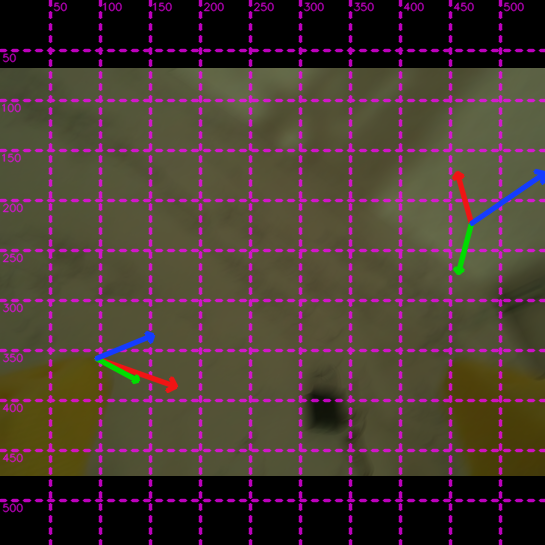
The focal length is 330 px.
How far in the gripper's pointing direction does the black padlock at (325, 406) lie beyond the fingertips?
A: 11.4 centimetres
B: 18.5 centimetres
A
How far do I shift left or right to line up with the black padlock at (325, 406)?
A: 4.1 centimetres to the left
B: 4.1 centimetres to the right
B
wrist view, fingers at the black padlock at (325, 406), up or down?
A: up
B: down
B
